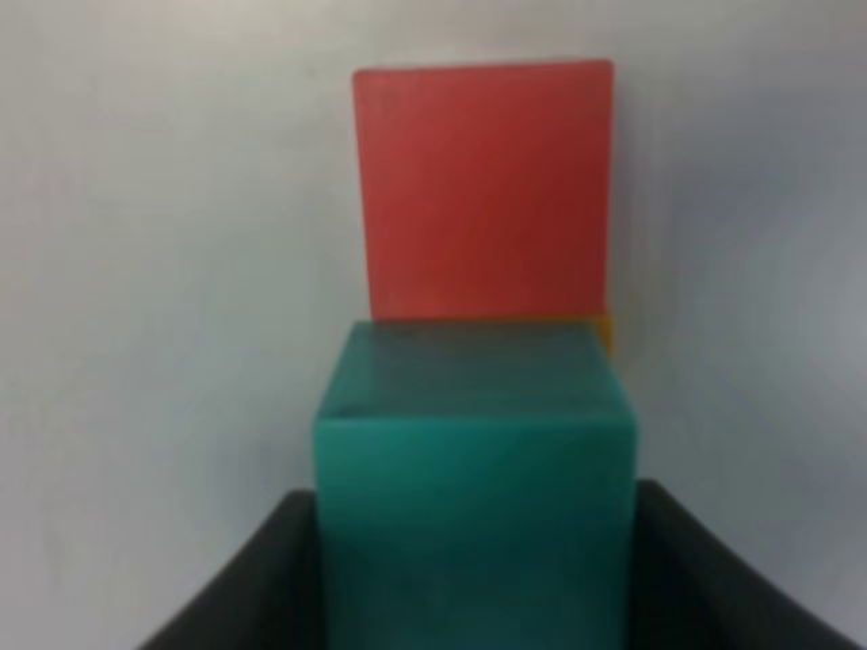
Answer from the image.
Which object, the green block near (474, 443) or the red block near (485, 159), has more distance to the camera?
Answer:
The red block.
